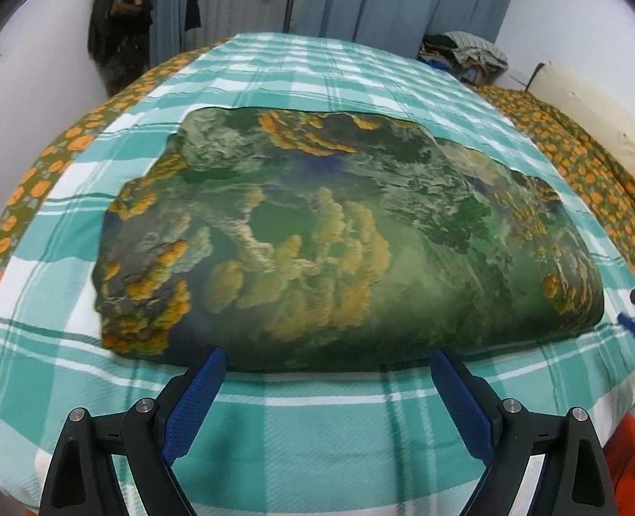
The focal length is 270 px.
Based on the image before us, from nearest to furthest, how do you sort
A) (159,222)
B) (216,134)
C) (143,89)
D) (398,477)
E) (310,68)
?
(398,477) → (159,222) → (216,134) → (143,89) → (310,68)

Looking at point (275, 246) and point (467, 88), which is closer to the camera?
point (275, 246)

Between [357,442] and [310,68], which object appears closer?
[357,442]

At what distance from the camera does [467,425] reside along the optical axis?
2.65 inches

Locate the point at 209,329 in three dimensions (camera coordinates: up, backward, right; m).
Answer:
(-0.038, -0.136, -0.058)

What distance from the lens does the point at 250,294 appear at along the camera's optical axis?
0.14m

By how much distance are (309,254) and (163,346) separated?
4.06 inches

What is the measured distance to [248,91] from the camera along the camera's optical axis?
1.486 ft

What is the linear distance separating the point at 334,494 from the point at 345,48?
1.48 metres

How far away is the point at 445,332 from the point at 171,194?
201 millimetres

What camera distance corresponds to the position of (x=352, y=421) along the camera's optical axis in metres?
0.14

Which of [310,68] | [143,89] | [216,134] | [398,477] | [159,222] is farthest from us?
[310,68]

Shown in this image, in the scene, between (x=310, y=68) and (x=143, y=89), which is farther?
(x=310, y=68)

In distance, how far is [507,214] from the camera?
20.8 cm

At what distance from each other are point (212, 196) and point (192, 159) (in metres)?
0.07

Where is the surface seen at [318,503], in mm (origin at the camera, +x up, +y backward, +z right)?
(-137, -107, -1)

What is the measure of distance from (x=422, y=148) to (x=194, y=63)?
769 mm

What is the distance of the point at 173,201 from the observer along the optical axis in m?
0.17

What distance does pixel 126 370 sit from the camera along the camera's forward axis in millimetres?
140

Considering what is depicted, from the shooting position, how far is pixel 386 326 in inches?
5.60

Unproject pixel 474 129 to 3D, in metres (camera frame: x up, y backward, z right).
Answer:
(0.358, -0.596, 0.420)

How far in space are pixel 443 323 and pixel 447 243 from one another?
5.4cm

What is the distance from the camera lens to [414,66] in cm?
108.0
